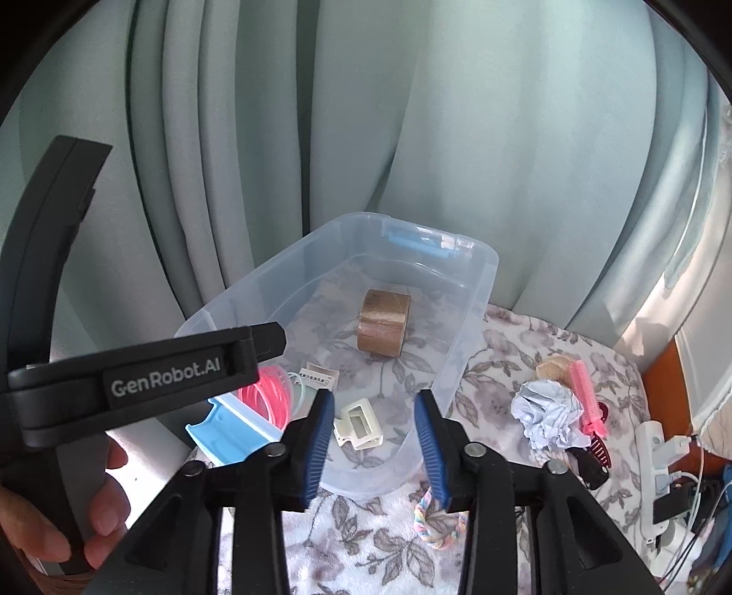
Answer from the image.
I want the one farther from the camera, the spot at (x=340, y=464) or the spot at (x=341, y=519).
A) the spot at (x=340, y=464) B) the spot at (x=341, y=519)
A) the spot at (x=340, y=464)
What is the depth value of the spot at (x=301, y=305)?
A) 32.4 centimetres B) 69.8 centimetres
A) 32.4 centimetres
what's the real distance the spot at (x=434, y=201) to the spot at (x=301, y=305)
A) 6.5 centimetres B) 3.4 centimetres C) 23.7 centimetres D) 12.4 centimetres
C) 23.7 centimetres
If you measured from the camera, how much farther would the spot at (x=402, y=244) be than the spot at (x=180, y=175)?
A) 41.6 centimetres B) 15.9 centimetres C) 25.7 centimetres
B) 15.9 centimetres
How far back from the lens is the spot at (x=484, y=327)?
A) 138.9 centimetres B) 77.9 centimetres C) 24.5 centimetres D) 43.7 centimetres
D) 43.7 centimetres
What's the z-distance of the spot at (x=434, y=201) from the camera?
A) 76.2 centimetres B) 109.0 centimetres C) 37.3 centimetres D) 53.3 centimetres
C) 37.3 centimetres
